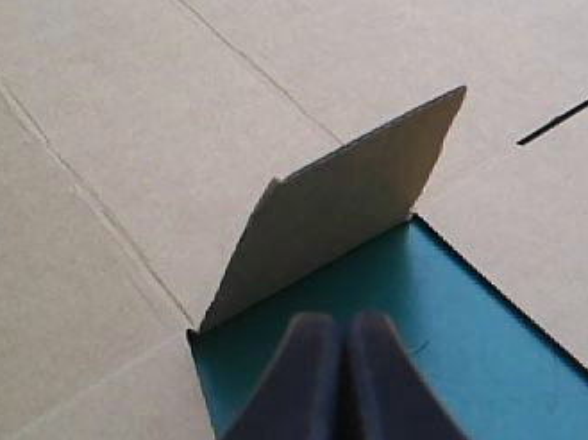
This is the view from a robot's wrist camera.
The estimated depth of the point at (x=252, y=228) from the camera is 26.4 cm.
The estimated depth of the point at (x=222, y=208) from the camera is 34.1 cm.
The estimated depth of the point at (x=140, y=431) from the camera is 28.2 cm.
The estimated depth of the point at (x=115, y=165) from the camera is 35.5 cm.
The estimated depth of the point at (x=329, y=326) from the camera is 11.4 cm.
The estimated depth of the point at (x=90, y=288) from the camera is 31.7 cm.
